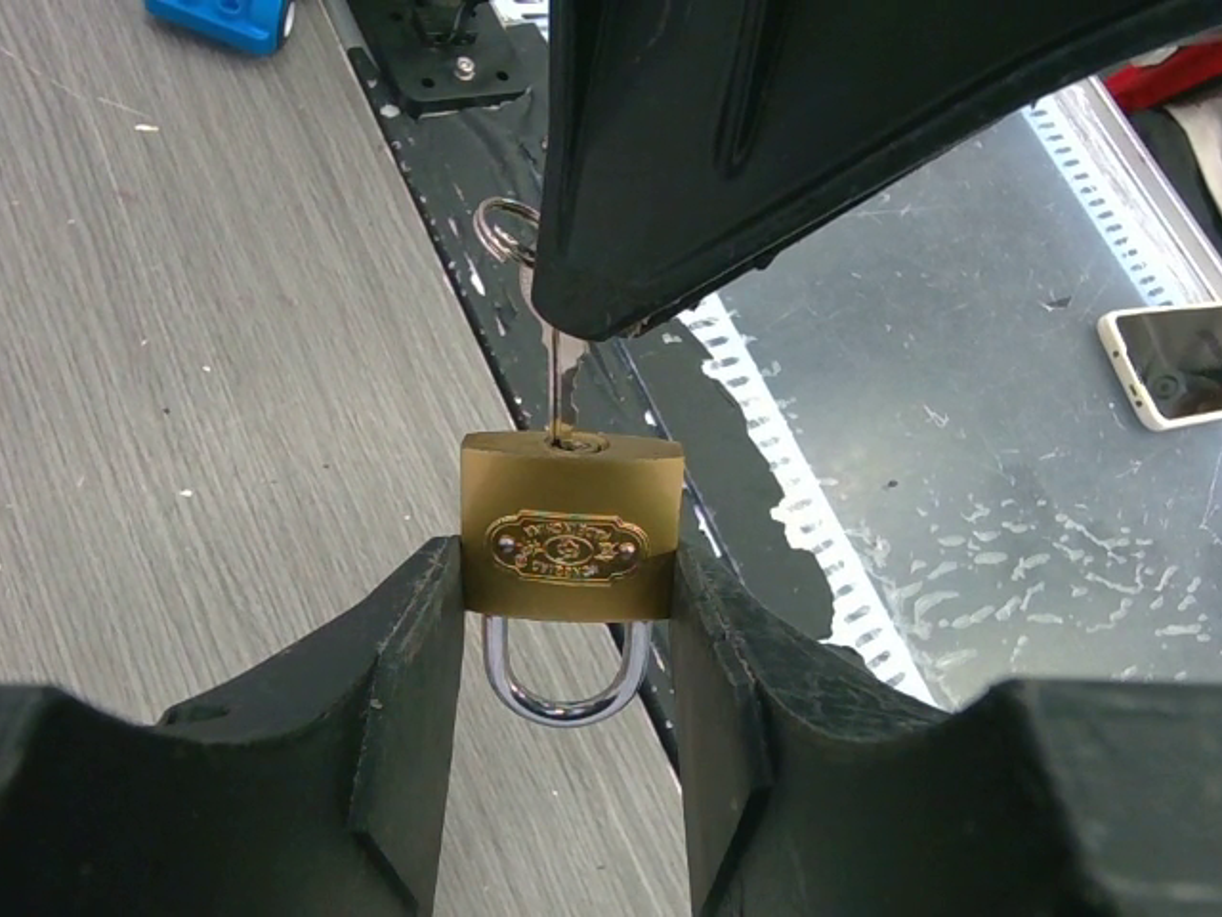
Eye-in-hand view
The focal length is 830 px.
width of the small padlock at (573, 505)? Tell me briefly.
The small padlock at (573, 505) has a width of 3.5 cm.
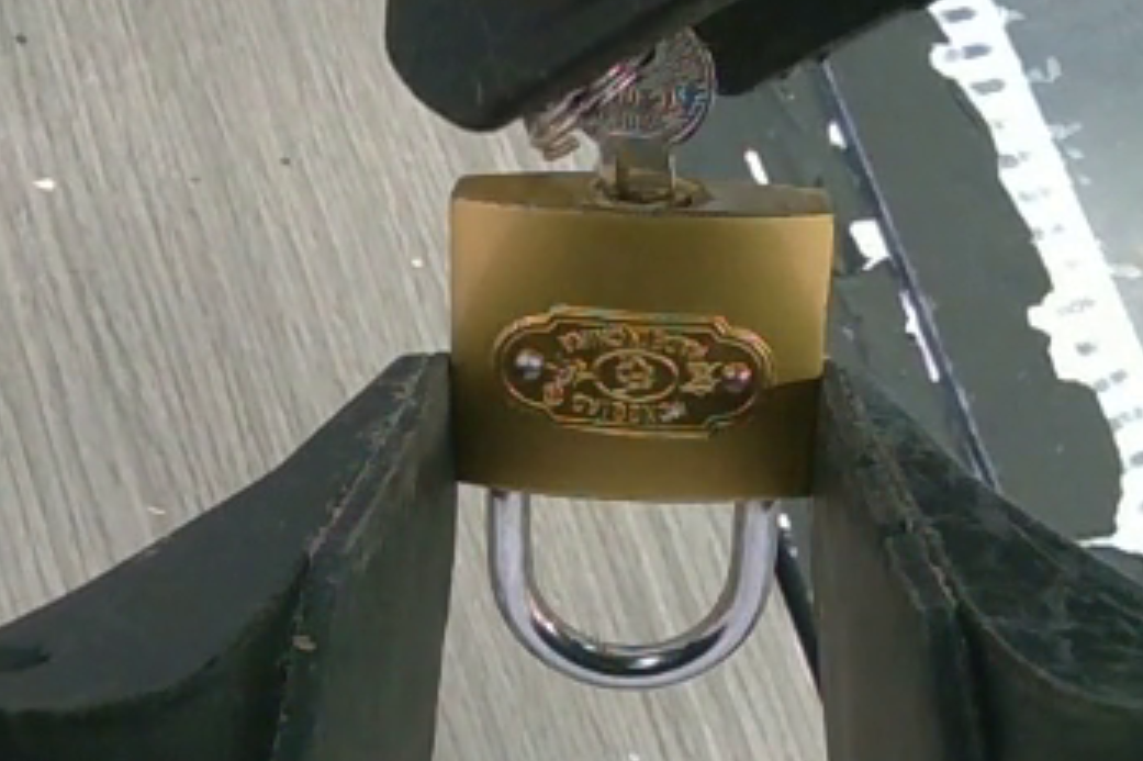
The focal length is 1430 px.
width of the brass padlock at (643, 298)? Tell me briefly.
The brass padlock at (643, 298) has a width of 3.5 cm.
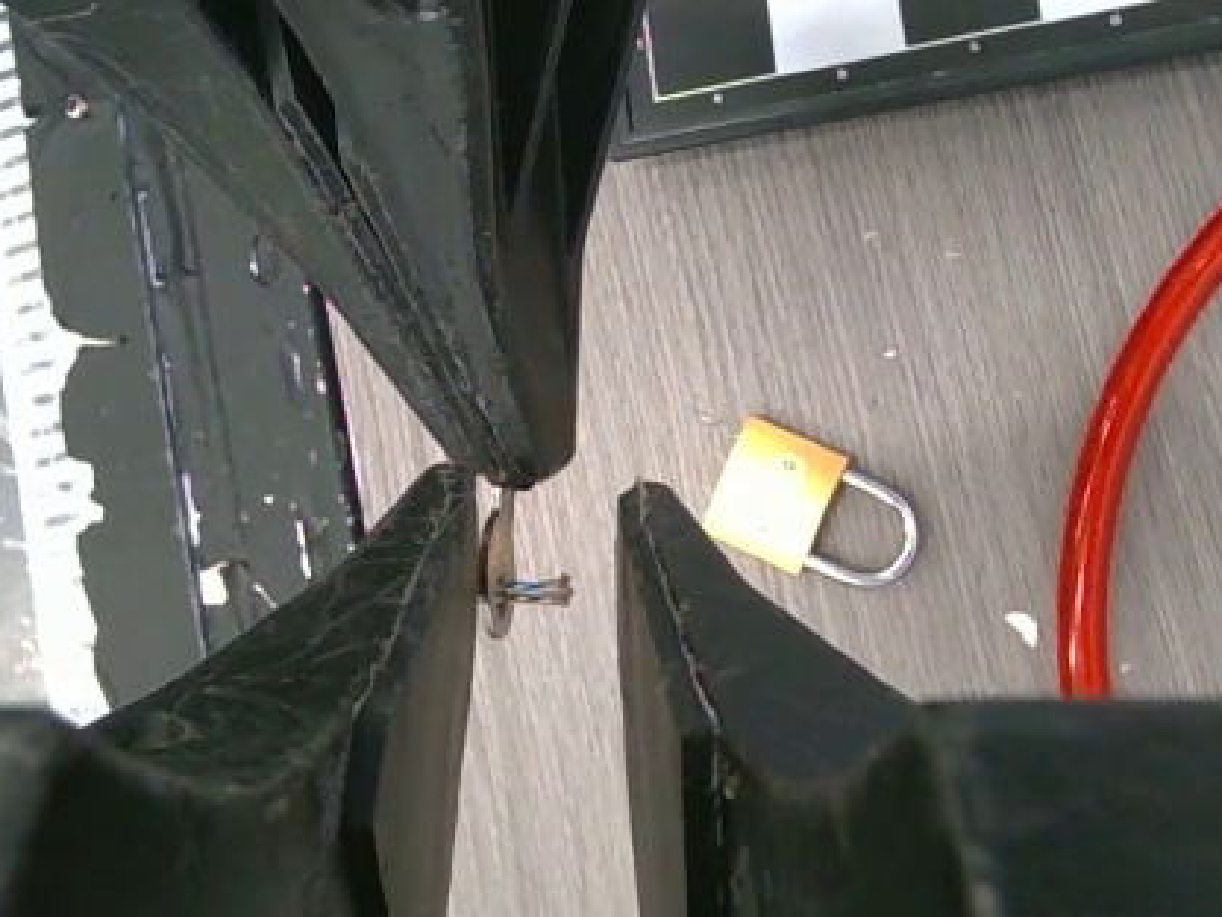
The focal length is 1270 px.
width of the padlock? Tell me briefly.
The padlock has a width of 3.6 cm.
